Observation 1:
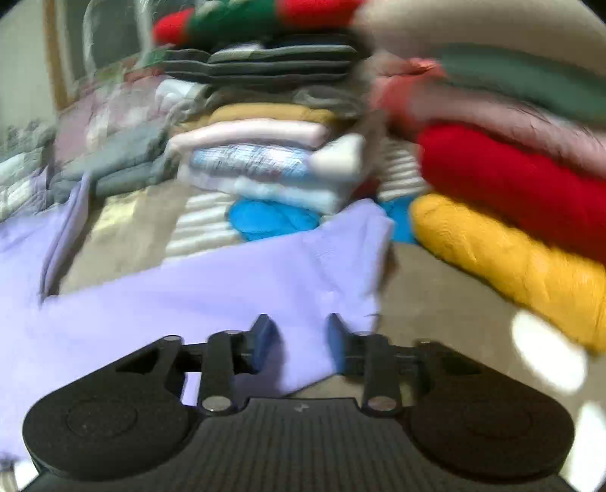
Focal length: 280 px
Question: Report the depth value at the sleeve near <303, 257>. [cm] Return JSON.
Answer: {"answer_cm": 17.0}

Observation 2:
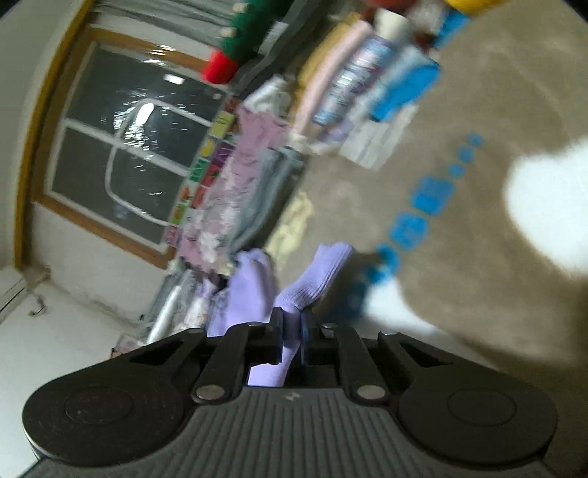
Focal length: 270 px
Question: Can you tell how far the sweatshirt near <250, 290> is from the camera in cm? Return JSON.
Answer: {"answer_cm": 37.3}

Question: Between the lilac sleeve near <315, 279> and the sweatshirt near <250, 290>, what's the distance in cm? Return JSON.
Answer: {"answer_cm": 24.0}

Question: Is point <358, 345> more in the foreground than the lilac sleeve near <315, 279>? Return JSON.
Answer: {"answer": true}

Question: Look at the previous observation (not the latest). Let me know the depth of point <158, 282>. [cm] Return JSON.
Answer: {"answer_cm": 16.4}

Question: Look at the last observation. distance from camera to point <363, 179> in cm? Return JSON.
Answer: {"answer_cm": 26.8}

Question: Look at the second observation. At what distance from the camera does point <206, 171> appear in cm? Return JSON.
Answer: {"answer_cm": 172.7}

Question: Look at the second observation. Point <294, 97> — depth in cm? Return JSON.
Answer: {"answer_cm": 29.8}

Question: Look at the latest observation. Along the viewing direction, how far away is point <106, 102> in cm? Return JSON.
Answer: {"answer_cm": 144.2}

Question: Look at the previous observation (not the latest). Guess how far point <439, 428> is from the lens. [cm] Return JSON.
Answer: {"answer_cm": 4.5}

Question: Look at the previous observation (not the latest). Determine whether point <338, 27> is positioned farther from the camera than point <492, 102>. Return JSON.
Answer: {"answer": true}

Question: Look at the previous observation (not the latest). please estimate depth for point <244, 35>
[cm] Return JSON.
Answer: {"answer_cm": 17.3}

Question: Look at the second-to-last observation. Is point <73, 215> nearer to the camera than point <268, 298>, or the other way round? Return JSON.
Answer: {"answer": "point <268, 298>"}

